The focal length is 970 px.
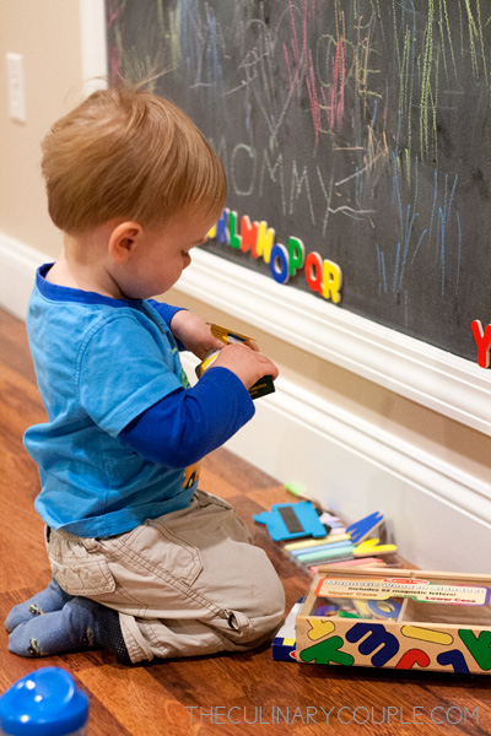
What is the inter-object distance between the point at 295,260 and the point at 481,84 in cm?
46

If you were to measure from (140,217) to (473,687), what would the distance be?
2.13 feet

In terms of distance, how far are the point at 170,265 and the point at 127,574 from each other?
36cm

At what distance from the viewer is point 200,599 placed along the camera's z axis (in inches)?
45.9

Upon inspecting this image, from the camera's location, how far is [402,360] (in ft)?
4.43

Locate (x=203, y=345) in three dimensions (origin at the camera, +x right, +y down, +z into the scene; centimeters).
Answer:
(-6, -3, 127)

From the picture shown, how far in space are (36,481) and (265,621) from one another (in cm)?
55

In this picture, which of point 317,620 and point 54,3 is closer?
point 317,620

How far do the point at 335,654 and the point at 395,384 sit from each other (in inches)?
16.2

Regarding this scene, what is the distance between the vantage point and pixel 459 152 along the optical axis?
3.96 feet

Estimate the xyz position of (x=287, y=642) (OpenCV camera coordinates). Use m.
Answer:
(0.05, 0.33, 1.16)

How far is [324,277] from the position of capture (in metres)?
1.48

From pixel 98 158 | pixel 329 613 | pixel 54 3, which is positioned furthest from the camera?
pixel 54 3

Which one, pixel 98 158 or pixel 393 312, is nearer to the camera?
pixel 98 158

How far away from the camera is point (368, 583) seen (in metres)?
1.20

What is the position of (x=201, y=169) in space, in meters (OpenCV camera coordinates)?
(-0.05, -0.21, 1.04)

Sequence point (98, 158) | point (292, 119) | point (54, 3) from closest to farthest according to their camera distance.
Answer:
point (98, 158), point (292, 119), point (54, 3)

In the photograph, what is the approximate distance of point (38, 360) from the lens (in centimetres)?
113

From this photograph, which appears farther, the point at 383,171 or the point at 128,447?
the point at 383,171

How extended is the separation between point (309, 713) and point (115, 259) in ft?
1.78

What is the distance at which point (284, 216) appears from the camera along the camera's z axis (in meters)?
1.55

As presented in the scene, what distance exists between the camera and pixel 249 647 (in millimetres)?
1194

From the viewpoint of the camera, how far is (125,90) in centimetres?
108
